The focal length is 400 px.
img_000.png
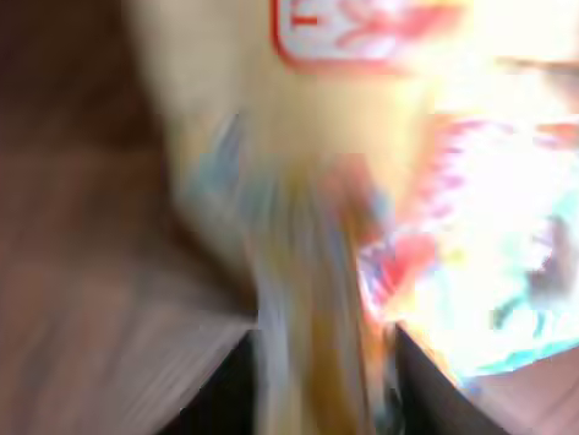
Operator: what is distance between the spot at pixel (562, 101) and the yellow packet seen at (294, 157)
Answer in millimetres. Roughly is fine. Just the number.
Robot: 146
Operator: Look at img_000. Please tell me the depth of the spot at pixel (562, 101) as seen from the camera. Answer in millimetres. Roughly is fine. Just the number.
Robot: 197
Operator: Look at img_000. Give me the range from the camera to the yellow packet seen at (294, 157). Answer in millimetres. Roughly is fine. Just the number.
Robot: 174
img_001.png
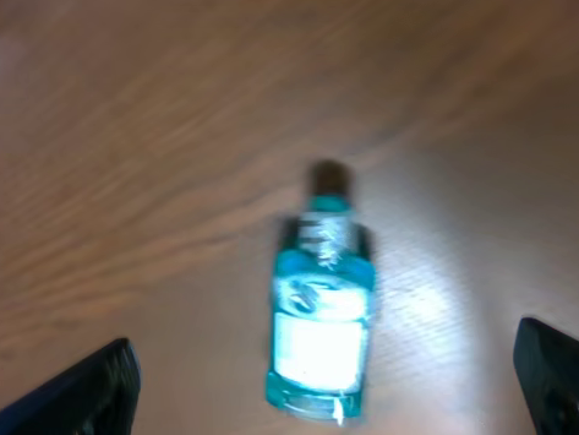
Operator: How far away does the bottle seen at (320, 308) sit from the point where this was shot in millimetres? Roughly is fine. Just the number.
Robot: 254
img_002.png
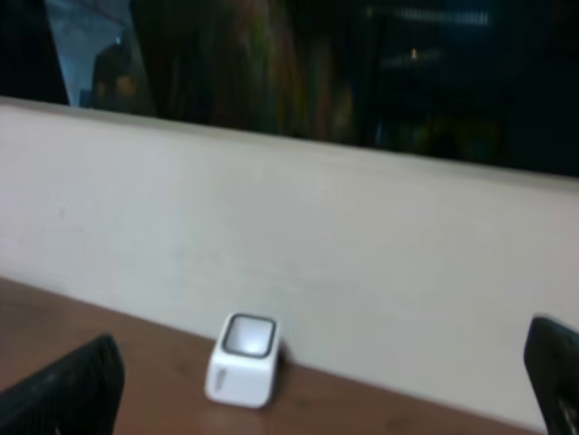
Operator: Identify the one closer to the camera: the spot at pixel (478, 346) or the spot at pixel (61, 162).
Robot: spot at pixel (478, 346)
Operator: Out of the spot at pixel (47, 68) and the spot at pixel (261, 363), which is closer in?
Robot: spot at pixel (261, 363)
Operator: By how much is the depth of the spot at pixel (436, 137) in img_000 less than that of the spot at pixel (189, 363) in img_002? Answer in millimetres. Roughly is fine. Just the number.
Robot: 446
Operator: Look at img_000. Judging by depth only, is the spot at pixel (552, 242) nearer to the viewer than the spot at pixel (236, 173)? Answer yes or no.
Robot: No.
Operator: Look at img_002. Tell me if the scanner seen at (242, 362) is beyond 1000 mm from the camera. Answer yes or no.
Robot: No.
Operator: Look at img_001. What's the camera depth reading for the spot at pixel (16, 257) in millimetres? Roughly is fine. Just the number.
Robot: 342
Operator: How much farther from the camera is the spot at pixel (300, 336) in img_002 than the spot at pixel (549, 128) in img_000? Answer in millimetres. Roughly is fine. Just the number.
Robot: 467
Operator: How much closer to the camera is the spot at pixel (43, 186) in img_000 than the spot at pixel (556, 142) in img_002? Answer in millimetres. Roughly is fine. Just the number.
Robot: 424
